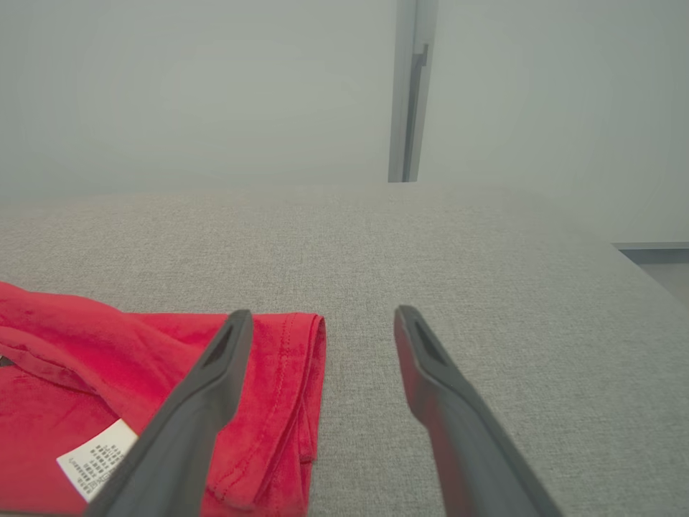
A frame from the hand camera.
Prompt: How far do you reckon the white label at (x=97, y=459) is from the jersey at (x=2, y=424)? [inches] Just the number.
Response: 3.4

Prompt: Estimate how far from the lens the jersey at (x=2, y=424) is. [inches] Just the number.
Response: 7.0

Prompt: What's the 3D distance the point at (x=603, y=37) to the point at (x=272, y=384)? [inches] Just the number.
Response: 34.0

Prompt: Would the point at (x=275, y=290) be more than 20 inches from the camera in this shot? Yes or no?
Response: no

Prompt: What is the depth value of the white label at (x=97, y=459)? [inches] Just the number.
Response: 5.8

Prompt: What's the distance from my viewpoint to the point at (x=589, y=305)? [inches] Just the number.
Response: 11.1

Prompt: From the camera, how far is the point at (x=457, y=437)? [inches] Just the number.
Response: 2.6

Prompt: How far away from the viewer does the point at (x=272, y=384) sit? [inches] Just the number.
Response: 7.5

